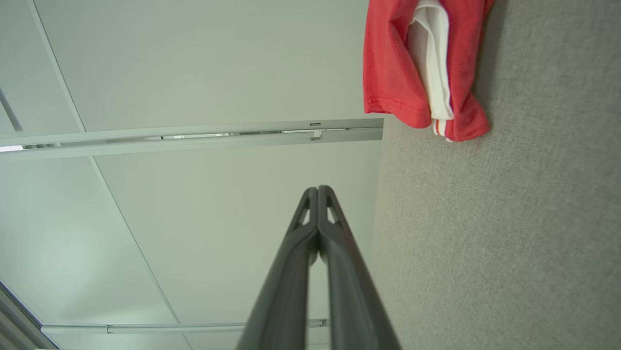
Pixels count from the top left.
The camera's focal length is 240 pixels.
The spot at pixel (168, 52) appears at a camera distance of 54.0 centimeters.
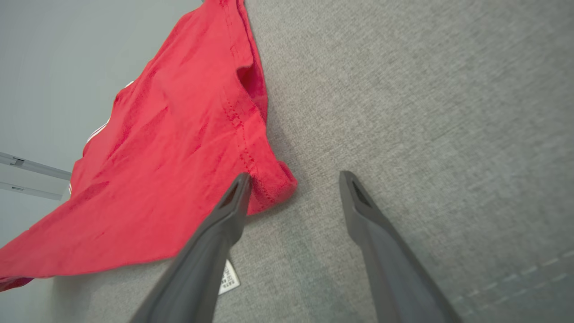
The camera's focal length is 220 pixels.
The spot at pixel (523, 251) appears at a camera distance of 6.7 centimeters.
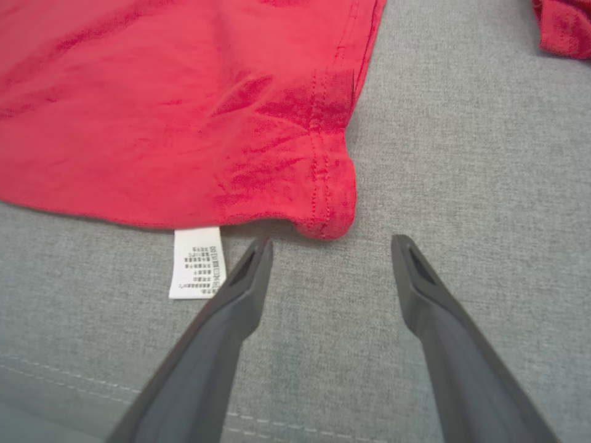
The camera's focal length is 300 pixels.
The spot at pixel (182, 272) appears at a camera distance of 13.5 centimeters.
